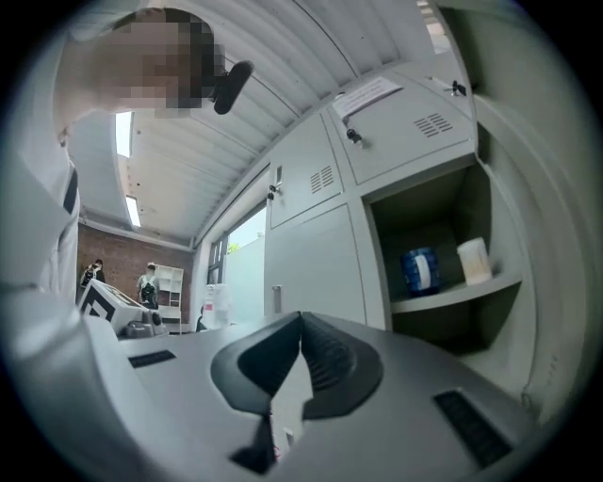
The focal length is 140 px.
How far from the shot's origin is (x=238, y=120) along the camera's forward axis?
121.7cm

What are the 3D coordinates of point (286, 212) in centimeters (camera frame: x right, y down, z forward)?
(-4.8, -8.4, 41.6)

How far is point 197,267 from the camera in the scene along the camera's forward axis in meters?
3.04

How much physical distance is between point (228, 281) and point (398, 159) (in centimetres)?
283.4

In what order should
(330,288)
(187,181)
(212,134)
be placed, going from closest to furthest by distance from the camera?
1. (330,288)
2. (212,134)
3. (187,181)

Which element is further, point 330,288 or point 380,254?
point 330,288

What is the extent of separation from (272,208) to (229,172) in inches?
76.06

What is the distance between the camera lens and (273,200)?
48.4 cm

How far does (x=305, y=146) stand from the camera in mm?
445

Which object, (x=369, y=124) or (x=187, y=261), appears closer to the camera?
(x=369, y=124)

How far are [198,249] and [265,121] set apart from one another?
3.56 meters

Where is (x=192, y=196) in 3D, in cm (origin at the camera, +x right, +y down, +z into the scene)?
(-201.0, -80.5, 215.0)

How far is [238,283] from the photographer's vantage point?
84.23 inches

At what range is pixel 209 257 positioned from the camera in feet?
10.56

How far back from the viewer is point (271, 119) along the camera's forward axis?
126.4 centimetres

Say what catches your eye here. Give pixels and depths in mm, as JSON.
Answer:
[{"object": "blue mug", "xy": [418, 269], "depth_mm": 216}]

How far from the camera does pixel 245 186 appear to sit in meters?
1.93

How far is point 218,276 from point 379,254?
3.23m
